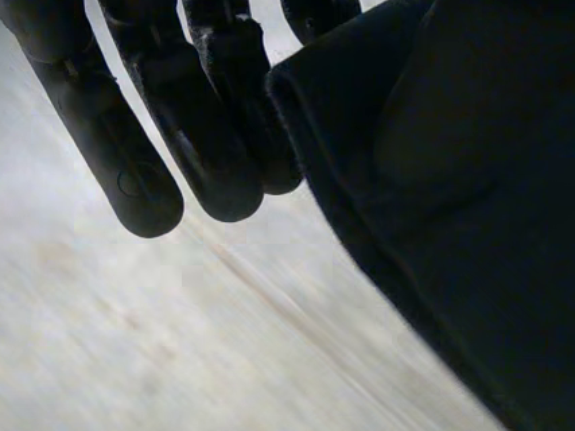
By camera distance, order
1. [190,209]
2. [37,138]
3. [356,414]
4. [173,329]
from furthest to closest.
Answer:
[37,138] > [190,209] > [173,329] > [356,414]

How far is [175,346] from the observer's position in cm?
61.7

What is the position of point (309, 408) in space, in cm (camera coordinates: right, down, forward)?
(2.2, 20.2, 54.6)

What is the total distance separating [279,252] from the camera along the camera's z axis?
67.2cm

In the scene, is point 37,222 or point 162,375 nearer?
point 162,375

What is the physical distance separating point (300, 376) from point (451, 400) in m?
0.157

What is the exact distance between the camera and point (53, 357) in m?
0.636

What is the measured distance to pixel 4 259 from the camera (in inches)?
29.29

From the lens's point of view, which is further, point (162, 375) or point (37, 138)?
point (37, 138)

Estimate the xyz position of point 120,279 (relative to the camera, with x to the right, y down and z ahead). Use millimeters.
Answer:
(-218, 84, 690)

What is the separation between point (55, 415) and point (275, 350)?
10.17 inches

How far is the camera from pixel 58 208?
2.588 feet

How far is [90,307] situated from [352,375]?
342 mm

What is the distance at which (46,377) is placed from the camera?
2.037 feet

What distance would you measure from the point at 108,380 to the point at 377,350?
30.9 cm

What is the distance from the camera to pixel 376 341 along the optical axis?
0.579m

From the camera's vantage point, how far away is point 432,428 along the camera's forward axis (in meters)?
0.513

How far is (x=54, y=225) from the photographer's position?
767 millimetres

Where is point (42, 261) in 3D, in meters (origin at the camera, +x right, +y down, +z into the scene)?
(-0.340, 0.065, 0.731)

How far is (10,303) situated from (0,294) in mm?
25

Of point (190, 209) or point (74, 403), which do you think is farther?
point (190, 209)

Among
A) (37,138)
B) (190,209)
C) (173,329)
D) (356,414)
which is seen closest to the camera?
(356,414)

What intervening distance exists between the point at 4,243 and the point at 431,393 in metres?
0.619
